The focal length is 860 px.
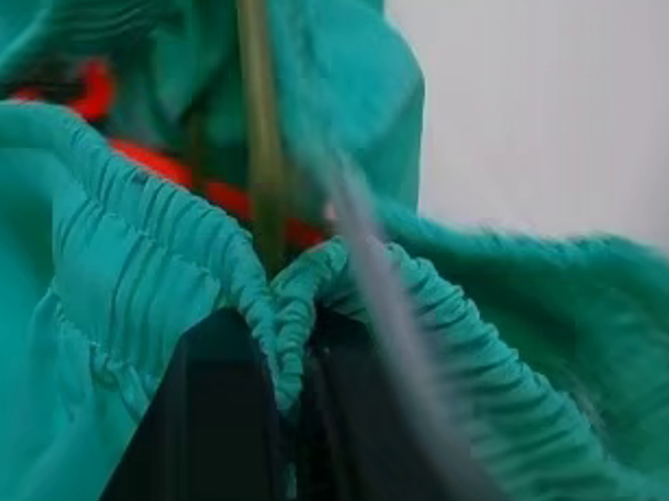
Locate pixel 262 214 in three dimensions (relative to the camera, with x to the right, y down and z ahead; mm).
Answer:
(-9, -4, 103)

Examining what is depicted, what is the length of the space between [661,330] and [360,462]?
55 mm

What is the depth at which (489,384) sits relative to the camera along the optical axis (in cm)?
9.5

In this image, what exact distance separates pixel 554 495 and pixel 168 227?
55 mm

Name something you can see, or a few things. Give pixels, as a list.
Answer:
- wire hanger (247, 57)

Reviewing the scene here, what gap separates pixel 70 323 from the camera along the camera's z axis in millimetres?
142

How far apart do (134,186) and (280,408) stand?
48 millimetres

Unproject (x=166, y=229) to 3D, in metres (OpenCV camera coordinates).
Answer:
(-0.022, -0.003, 0.109)

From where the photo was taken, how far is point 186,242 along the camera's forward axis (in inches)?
4.20

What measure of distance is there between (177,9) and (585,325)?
99 millimetres

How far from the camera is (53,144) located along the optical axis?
0.145 m

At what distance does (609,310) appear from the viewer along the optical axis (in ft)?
0.363

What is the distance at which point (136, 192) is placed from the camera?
115 mm

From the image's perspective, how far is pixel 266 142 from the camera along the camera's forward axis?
4.07 inches

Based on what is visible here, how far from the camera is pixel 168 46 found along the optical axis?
0.169m
